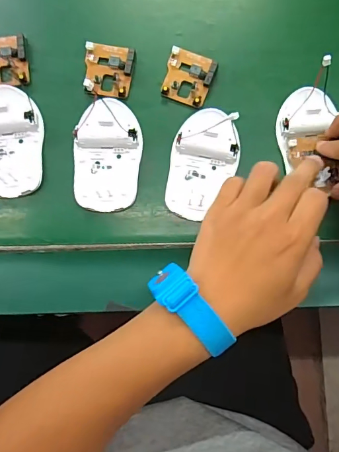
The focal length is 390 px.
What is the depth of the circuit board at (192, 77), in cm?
36.3
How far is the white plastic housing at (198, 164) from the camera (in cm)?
34.2
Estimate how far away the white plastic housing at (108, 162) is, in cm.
34.1
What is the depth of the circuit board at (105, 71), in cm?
36.3
